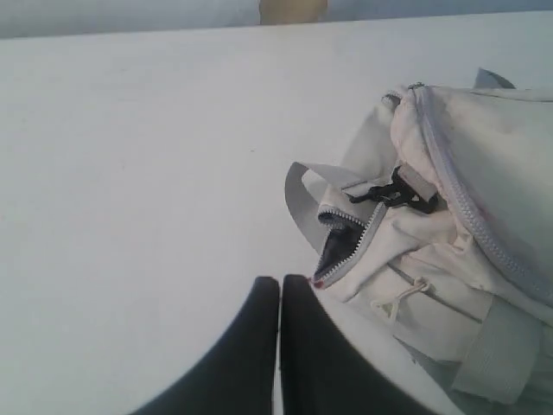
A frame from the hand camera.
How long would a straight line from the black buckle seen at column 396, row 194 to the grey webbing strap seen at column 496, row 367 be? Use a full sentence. The actual distance between the black buckle seen at column 396, row 194 and the grey webbing strap seen at column 496, row 367 is close to 15.9 centimetres.
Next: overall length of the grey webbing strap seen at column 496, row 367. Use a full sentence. Based on the photo, the length of the grey webbing strap seen at column 496, row 367 is estimated at 6.7 centimetres.
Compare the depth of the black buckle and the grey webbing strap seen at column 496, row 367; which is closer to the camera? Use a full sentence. Of the black buckle and the grey webbing strap seen at column 496, row 367, the lower depth value goes to the grey webbing strap.
